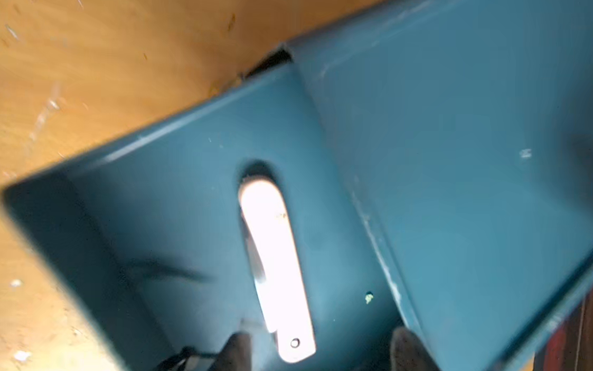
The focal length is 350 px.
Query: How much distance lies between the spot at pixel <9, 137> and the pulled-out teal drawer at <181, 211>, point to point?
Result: Around 19.2 centimetres.
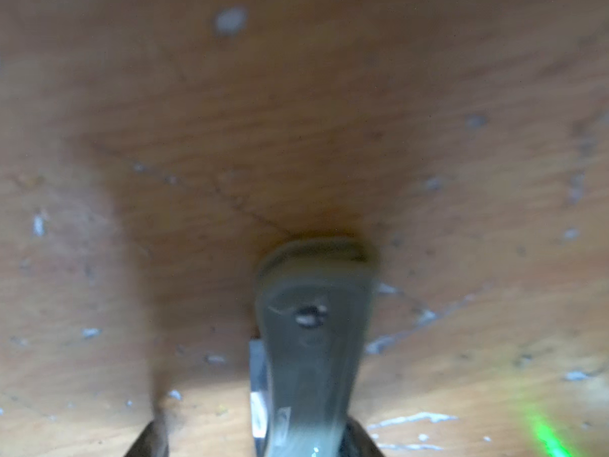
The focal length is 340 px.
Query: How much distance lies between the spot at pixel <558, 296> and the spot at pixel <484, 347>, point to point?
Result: Around 1.7 centimetres.
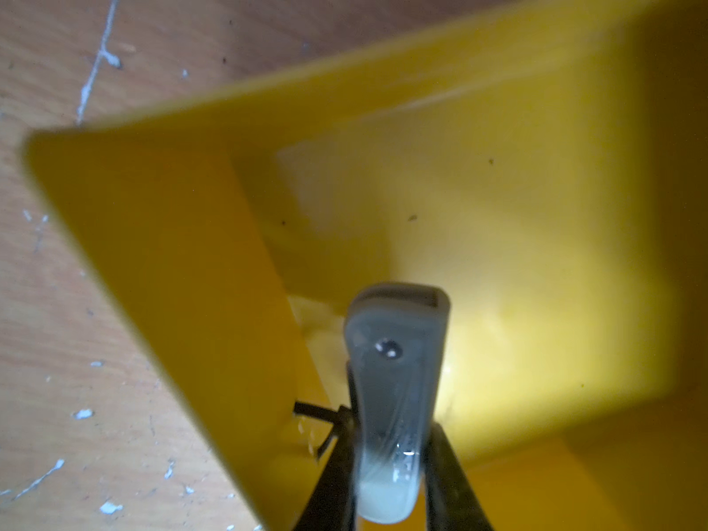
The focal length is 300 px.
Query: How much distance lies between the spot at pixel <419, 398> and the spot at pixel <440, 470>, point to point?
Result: Around 1.8 centimetres.
